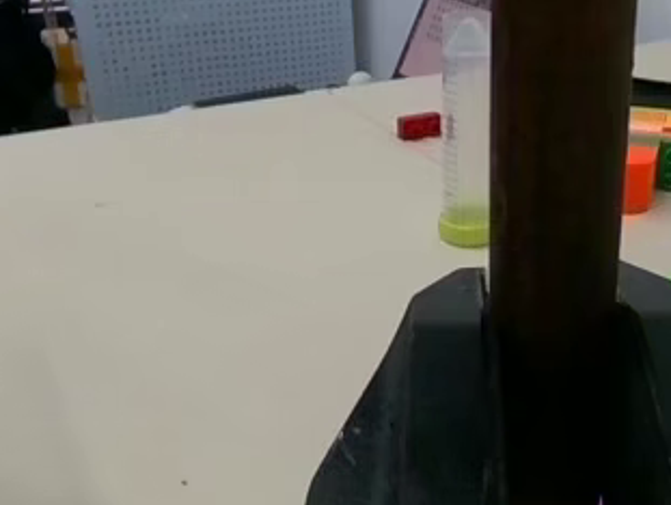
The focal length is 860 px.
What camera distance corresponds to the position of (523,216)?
2.94 inches

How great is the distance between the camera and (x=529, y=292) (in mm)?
77

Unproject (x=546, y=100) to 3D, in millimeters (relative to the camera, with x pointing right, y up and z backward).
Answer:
(18, 13, -70)

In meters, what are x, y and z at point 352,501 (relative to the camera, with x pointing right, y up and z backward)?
(0.001, -0.019, -0.066)

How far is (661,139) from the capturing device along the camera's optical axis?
50.0cm

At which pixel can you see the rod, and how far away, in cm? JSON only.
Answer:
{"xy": [572, 22], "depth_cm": 6.7}

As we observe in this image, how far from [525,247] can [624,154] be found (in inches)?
0.48

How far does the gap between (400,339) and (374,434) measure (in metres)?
0.011

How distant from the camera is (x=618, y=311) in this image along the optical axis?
8.0 cm

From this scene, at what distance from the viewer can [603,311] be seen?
0.255ft

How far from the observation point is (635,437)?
0.229 feet

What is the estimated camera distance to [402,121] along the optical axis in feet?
2.137

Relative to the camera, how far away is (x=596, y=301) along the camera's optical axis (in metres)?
0.077
